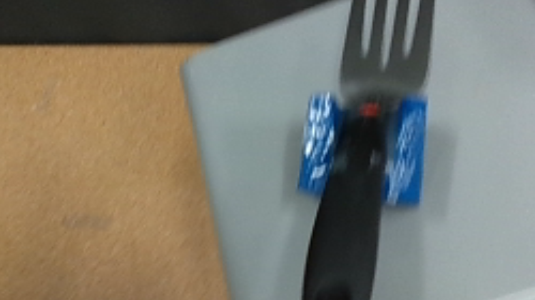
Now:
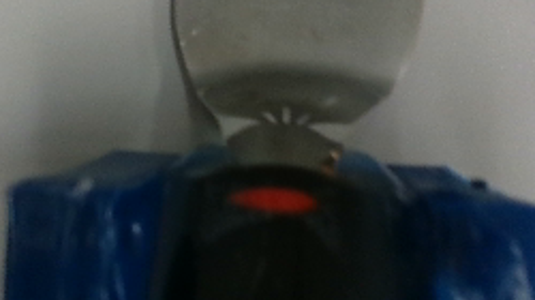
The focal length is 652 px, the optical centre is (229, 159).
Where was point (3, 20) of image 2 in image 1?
[280, 82]
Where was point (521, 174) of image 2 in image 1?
[458, 130]
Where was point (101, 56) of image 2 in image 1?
[314, 94]
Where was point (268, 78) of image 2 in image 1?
[371, 98]
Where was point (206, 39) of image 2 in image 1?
[351, 87]
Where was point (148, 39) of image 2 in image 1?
[330, 88]
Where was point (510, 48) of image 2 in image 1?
[457, 91]
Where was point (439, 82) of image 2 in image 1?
[432, 102]
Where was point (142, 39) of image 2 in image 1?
[328, 88]
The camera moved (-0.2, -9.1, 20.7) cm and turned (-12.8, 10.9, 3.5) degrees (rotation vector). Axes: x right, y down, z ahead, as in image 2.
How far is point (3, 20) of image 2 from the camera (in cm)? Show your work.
In image 1: (280, 82)
Lens distortion: small
Without the rotation = (280, 82) rotated by (12.8, -10.9, -3.5) degrees = (145, -73)
Parallax in x = 145 - 3 = 142 px
Pixels from centre = 145 - 229 = -84 px
Depth = (focal length × move right - pixels from centre × move ahead) / parallax = (652 × (-0.2) - (-84) × 20.7) / 142 = (-130.4 - (-1738.8)) / 142 = 1608.4 / 142 = 11.3 cm
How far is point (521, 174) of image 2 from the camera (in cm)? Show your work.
In image 1: (458, 130)
Lens distortion: small
Without the rotation = (458, 130) rotated by (12.8, -10.9, -3.5) degrees = (325, -26)
Parallax in y = -26 - 174 = -200 px
Pixels from centre = -26 - 159 = -185 px
Depth = (focal length × move down - pixels from centre × move ahead) / parallax = (652 × (-9.1) - (-185) × 20.7) / (-200) = (-5933.2 - (-3829.5)) / (-200) = -2103.7 / (-200) = 10.5 cm
